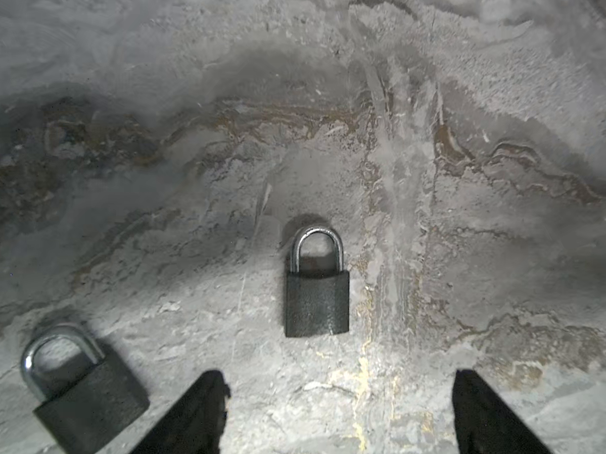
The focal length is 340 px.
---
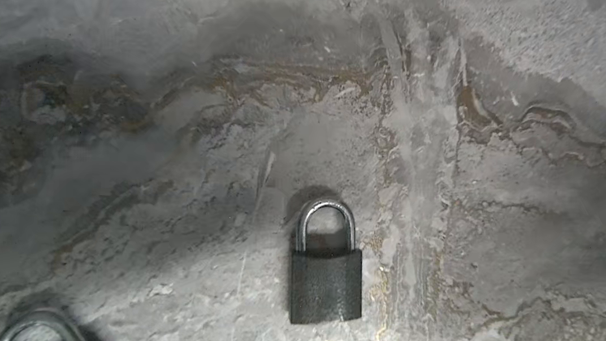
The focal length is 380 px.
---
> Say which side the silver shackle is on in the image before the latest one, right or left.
left
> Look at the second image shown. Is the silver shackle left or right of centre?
left
